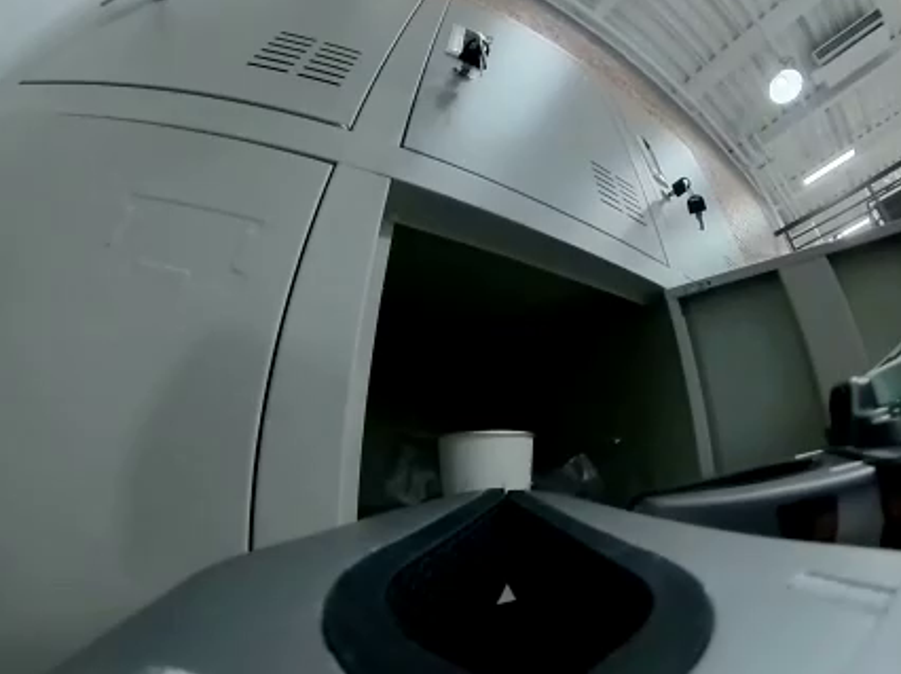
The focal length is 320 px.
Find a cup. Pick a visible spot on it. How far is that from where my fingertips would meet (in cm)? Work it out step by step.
Where the fingertips would meet: at (515, 478), depth ≈ 11.0 cm
Cup: at (487, 459), depth ≈ 20.5 cm
Ahead = object depth − fingertip depth = 20.5 − 11.0 = 9.5 cm
Right of the fingertips ≈ -1.2 cm
Down from the fingertips ≈ 3.3 cm
Total distance = √(ahead² + right² + down²) = √(9.5² + (-1.2)² + 3.3²) = 10.1 cm
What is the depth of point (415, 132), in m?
0.183
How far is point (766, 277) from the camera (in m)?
0.220
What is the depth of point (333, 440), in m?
0.106
